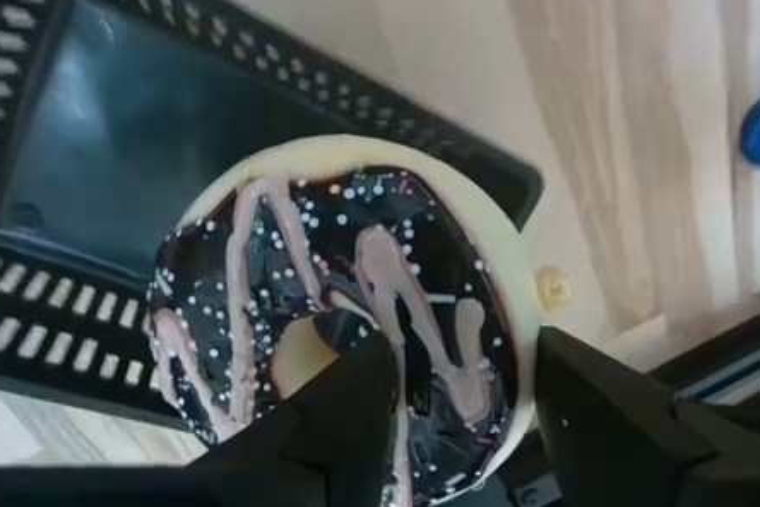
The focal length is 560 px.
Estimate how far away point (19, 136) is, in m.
0.163
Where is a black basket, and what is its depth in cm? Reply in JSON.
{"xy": [77, 84], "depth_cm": 16.4}
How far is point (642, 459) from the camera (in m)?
0.065
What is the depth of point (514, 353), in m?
0.093
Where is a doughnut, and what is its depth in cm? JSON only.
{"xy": [339, 225], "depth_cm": 9.5}
